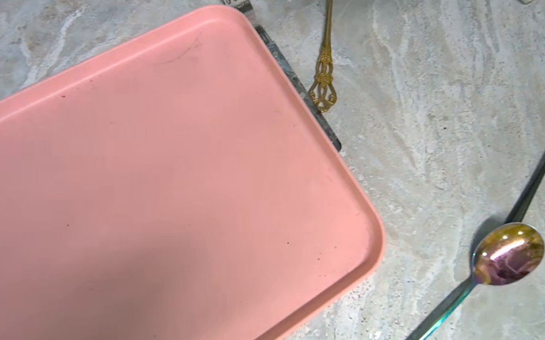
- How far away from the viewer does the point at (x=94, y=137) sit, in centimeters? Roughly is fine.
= 28
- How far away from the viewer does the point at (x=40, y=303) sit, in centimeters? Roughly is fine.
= 23
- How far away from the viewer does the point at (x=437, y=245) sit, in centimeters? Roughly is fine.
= 26
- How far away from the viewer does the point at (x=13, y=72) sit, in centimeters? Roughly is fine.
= 30
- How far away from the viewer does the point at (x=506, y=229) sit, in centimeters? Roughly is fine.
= 25
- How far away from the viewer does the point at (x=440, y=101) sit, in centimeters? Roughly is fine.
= 31
